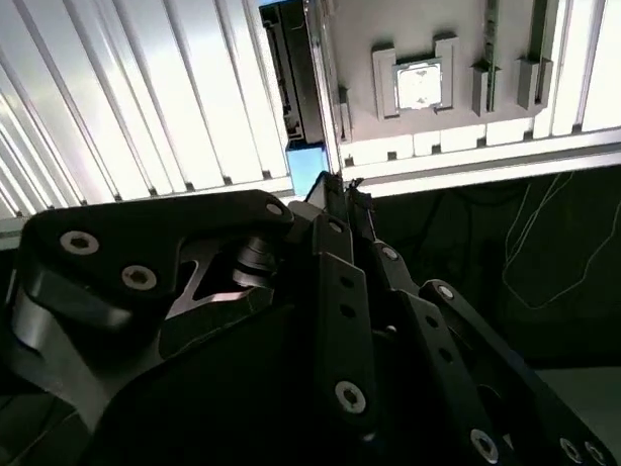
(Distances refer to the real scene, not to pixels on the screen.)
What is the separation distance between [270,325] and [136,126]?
34.1cm

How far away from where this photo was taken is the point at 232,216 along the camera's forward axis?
0.331 ft

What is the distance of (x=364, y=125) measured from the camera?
0.344 m

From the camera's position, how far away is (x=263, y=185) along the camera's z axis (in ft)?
1.284

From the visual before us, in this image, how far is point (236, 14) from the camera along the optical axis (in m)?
0.309

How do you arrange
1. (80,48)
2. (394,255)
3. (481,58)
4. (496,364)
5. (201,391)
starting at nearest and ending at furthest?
(201,391) < (496,364) < (394,255) < (481,58) < (80,48)

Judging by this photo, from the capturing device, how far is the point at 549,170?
1.191 feet

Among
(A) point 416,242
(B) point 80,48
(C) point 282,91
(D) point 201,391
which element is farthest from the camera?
(A) point 416,242

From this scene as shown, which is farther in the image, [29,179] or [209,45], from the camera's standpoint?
[29,179]

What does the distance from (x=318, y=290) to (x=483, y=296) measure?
156.4 centimetres

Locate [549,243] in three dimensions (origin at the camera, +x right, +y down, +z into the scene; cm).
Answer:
(82.7, 3.5, 137.1)

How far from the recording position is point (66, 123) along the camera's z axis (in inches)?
14.41

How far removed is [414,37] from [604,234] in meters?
1.406

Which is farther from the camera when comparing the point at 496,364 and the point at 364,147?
the point at 364,147

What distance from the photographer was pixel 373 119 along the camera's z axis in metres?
0.340

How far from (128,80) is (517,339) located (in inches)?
66.72

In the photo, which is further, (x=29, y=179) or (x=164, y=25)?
(x=29, y=179)

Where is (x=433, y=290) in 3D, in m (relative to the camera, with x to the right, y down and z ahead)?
(0.036, 0.017, 0.117)

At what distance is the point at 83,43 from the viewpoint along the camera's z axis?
32.7 cm

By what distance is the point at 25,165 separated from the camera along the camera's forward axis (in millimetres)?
393

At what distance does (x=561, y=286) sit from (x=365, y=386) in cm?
168.7

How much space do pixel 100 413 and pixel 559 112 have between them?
388mm

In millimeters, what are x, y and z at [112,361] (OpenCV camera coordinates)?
(-33, 22, 67)
